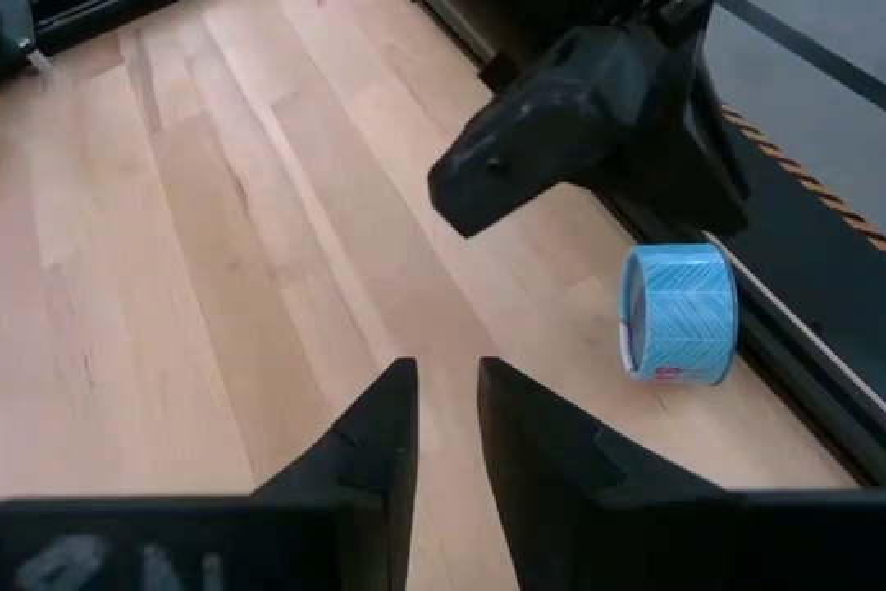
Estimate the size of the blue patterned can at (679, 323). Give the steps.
Real size: about 5.9 cm
Edge pixels: (679, 243), (679, 381)
Size in the image = 381 - 243 = 138 px
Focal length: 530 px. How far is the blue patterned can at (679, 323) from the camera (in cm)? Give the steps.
Distance = focal length * real size / size in the image = 530 * 5.9 / 138 = 22.7 cm
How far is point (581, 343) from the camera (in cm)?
27.5
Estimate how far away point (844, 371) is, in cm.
23.0
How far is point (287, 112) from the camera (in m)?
0.398
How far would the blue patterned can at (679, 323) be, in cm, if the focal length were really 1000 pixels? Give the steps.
Distance = focal length * real size / size in the image = 1000 * 5.9 / 138 = 42.8 cm
